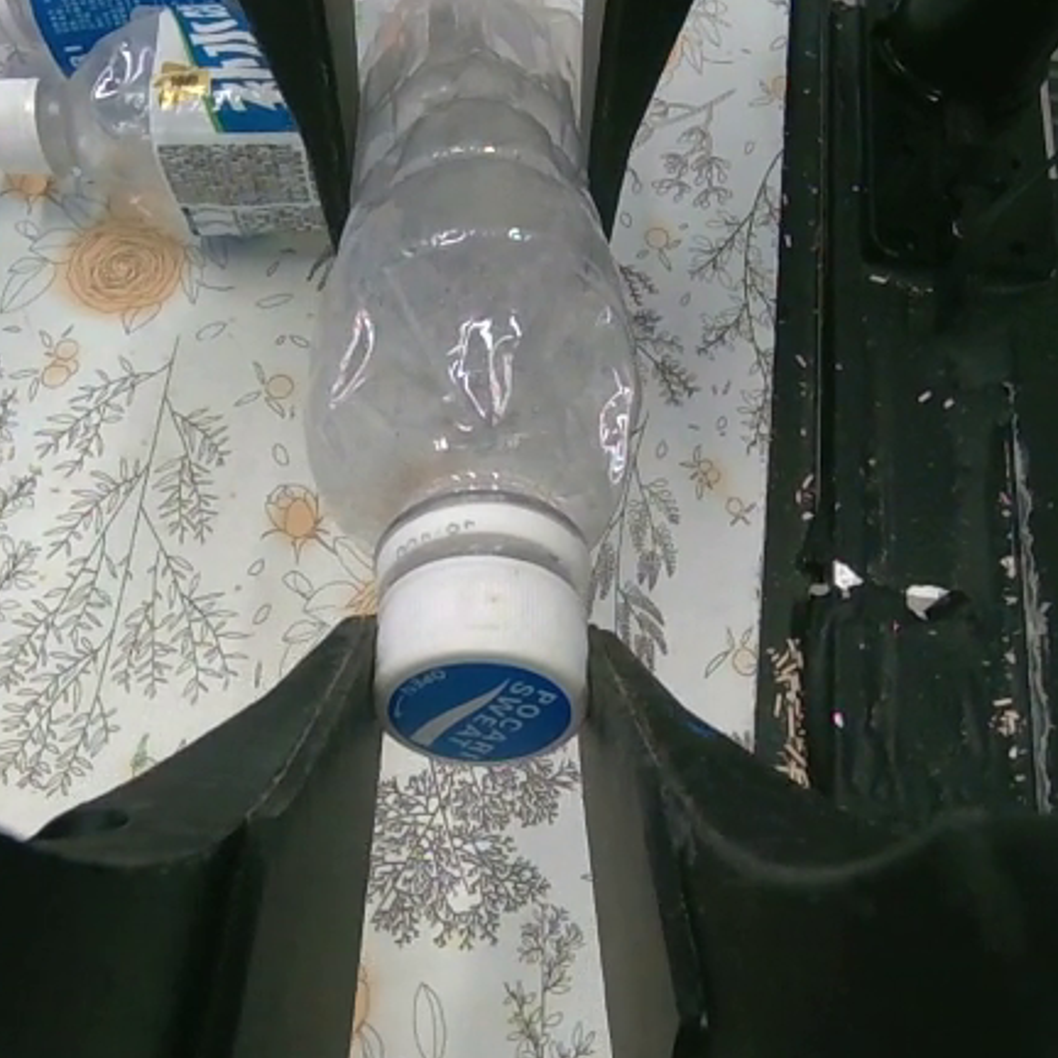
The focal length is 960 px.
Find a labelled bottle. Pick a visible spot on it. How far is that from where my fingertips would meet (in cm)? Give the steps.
Where the fingertips would meet: pixel (483, 647), depth ≈ 14.9 cm
Labelled bottle: pixel (172, 118), depth ≈ 29.2 cm
Forward = object depth − fingertip depth = 29.2 − 14.9 = 14.3 cm
Right of the fingertips ≈ -9.6 cm
Down from the fingertips ≈ -14.4 cm
Total distance = √(forward² + right² + down²) = √(14.3² + (-9.6)² + (-14.4)²) = 22.5 cm
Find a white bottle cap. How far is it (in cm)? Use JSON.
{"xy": [8, 106], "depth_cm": 30.8}
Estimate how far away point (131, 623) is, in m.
0.30
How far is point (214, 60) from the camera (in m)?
0.29
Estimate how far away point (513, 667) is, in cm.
12.1
